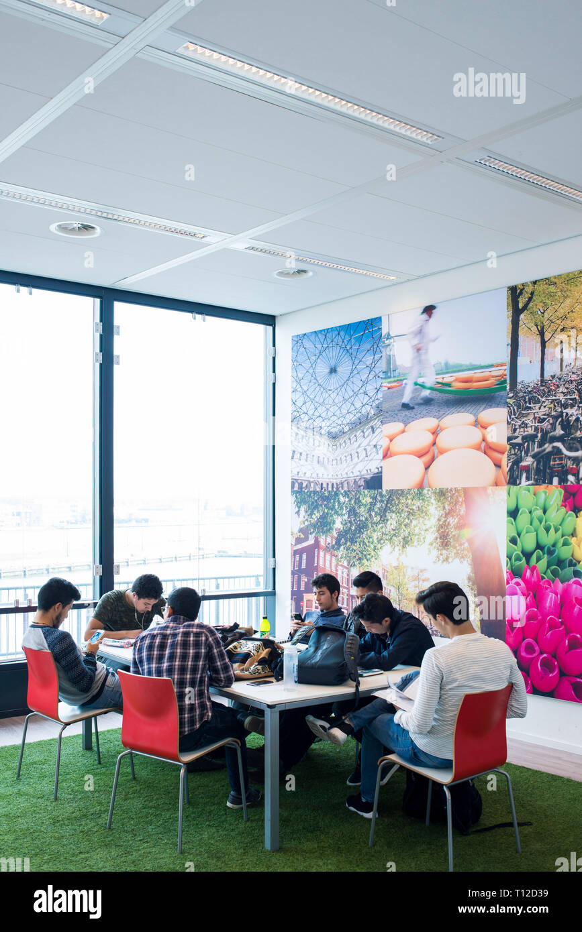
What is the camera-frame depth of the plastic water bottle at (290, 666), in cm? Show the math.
Opposite edges: (289, 643), (288, 690)
Actual size across the line of sight ~ 24.1 cm
Size in the image = sqrt((289 - 288)**2 + (690 - 643)**2) = 47 px
Focal length ~ 760 px
Depth = focal length * actual size / size in the image = 760 * 24.1 / 47 = 389.7 cm
